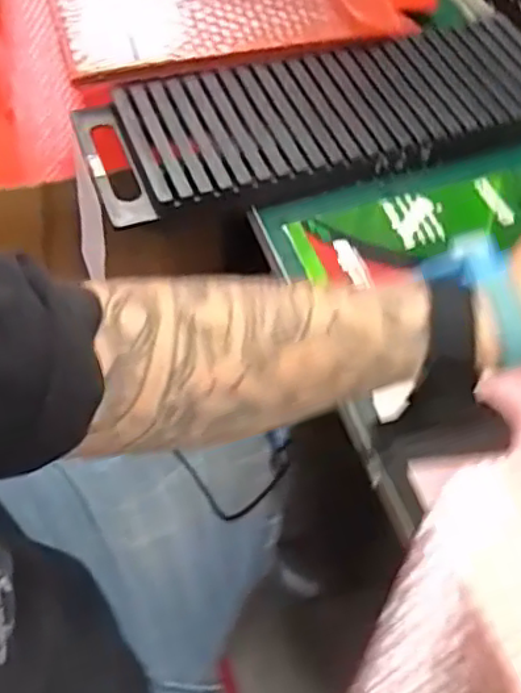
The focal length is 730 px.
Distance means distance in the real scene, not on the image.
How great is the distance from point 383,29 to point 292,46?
8.8 centimetres

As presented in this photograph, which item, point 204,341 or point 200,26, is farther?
point 200,26

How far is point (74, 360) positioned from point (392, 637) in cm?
20.8

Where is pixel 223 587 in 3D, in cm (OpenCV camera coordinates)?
(-2.9, 19.2, 58.3)

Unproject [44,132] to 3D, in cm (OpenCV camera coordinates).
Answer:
(-30.4, -30.3, 104.6)

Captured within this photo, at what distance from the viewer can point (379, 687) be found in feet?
1.18

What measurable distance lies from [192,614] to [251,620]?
594 millimetres

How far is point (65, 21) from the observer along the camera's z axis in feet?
2.02

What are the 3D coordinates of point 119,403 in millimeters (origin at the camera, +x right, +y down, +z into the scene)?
(-67, 27, 352)

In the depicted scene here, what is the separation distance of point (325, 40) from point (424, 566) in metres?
0.46

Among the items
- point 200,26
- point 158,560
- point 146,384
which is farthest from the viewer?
point 200,26

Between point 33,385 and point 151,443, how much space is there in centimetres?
8.0

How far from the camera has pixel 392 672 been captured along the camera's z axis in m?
0.36

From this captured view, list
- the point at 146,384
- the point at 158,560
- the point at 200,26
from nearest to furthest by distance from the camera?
1. the point at 146,384
2. the point at 158,560
3. the point at 200,26

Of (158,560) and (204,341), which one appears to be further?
(158,560)

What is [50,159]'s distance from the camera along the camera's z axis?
3.364 ft

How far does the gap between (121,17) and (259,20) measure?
117 mm

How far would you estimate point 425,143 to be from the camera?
594mm

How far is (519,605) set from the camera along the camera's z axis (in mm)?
400

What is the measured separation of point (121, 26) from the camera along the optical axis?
0.62 m

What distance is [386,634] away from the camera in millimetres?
366

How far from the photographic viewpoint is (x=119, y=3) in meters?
0.62

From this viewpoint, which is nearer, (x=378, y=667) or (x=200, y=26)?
(x=378, y=667)
